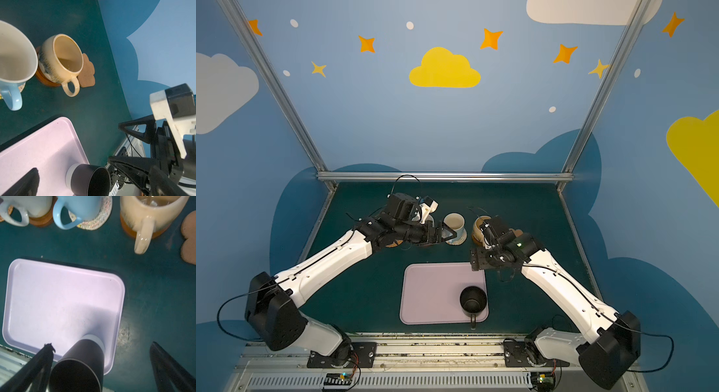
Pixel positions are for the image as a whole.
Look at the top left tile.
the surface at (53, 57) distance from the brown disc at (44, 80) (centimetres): 8
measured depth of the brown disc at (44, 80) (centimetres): 29
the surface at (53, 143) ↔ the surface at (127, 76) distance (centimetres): 50
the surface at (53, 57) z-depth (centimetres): 23
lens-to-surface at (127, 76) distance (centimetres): 63
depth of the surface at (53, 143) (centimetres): 29
